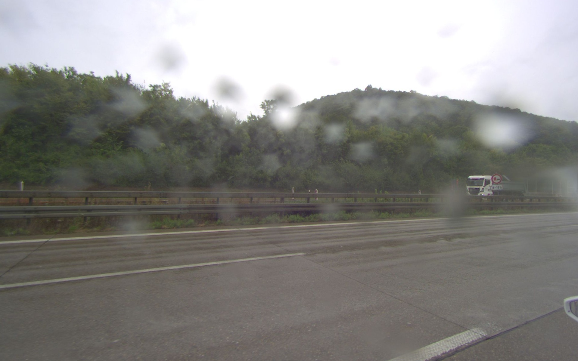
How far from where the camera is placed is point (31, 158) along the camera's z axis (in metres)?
27.8

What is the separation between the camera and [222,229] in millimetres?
10016

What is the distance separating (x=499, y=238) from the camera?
21994 mm

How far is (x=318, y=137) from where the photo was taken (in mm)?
45641

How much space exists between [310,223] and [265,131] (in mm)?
31633

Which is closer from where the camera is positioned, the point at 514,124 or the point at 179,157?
the point at 514,124

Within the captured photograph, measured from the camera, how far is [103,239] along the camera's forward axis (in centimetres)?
887

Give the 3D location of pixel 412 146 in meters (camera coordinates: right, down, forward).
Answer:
(22.68, -6.42, 55.42)

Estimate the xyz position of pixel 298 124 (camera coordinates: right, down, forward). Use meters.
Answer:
(1.08, -8.02, 42.75)

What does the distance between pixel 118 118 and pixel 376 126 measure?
41301mm

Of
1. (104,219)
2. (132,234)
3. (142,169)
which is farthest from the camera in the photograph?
(142,169)

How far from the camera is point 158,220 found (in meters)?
9.86

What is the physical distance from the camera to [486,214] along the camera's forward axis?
22567 millimetres

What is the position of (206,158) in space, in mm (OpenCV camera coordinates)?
(-10011, -2771, 35153)

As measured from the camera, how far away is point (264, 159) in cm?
3937

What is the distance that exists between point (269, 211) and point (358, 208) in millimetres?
4578

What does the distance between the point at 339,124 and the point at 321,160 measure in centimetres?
886

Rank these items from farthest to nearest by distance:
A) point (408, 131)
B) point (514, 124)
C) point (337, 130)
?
point (408, 131)
point (337, 130)
point (514, 124)

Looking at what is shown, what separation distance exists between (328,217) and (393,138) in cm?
4437

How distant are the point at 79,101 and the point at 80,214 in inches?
1178

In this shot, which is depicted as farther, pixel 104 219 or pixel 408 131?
pixel 408 131

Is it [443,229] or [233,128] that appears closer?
[443,229]

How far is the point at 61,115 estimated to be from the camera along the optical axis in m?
29.2
